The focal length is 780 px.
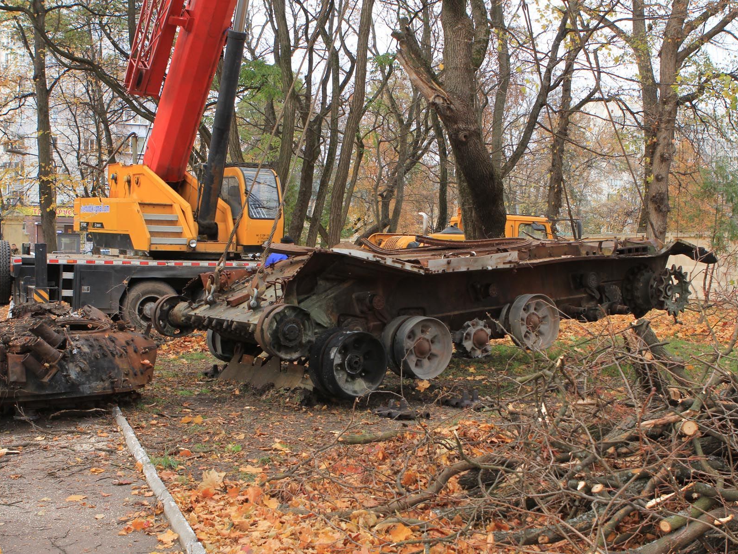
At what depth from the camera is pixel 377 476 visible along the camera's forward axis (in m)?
5.24

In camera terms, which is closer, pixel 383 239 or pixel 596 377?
pixel 596 377

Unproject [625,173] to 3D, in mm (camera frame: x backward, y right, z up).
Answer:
(-41801, 13698, 5536)

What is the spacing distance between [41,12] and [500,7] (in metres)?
11.2

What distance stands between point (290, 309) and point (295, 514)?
3.27m

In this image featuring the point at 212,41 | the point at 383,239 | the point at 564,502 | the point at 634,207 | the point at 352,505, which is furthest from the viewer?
the point at 634,207

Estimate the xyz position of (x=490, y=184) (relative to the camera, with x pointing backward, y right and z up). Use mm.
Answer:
(-11112, 1722, 1316)

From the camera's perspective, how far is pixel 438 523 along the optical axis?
4.26 meters

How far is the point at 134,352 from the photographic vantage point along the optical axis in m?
7.74

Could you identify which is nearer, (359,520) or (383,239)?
(359,520)

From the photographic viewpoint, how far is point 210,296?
915cm

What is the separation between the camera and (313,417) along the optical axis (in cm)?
759

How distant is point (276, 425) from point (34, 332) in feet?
7.63

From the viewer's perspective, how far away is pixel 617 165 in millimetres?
28257

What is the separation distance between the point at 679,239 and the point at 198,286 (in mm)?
7790

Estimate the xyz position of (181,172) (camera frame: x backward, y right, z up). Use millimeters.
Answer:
(-13575, -3267, 1812)

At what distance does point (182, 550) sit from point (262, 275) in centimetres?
491

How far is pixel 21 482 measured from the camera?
5415 millimetres

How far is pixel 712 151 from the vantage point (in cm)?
2361

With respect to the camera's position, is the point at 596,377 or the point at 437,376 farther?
the point at 437,376

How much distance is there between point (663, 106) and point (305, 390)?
38.7 ft

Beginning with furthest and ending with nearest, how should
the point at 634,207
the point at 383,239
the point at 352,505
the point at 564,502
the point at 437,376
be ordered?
the point at 634,207 → the point at 383,239 → the point at 437,376 → the point at 352,505 → the point at 564,502

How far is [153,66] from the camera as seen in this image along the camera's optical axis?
12963 mm
